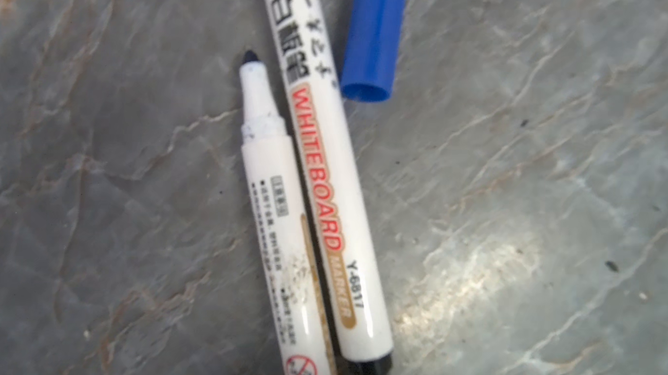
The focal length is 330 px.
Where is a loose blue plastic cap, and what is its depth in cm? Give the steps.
Position in the image: (374, 18)
Opposite edges: (351, 16), (402, 24)
Size in the image = √((402 − 351)² + (24 − 16)²) = 52 px
Physical size ≈ 1.3 cm
Distance = focal length × physical size / size in the image = 330 × 1.3 / 52 = 8.2 cm
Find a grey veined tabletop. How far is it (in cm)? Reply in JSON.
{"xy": [31, 234], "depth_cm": 9.7}
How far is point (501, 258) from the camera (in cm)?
9.6
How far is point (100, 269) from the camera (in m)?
0.098
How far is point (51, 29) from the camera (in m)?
0.095
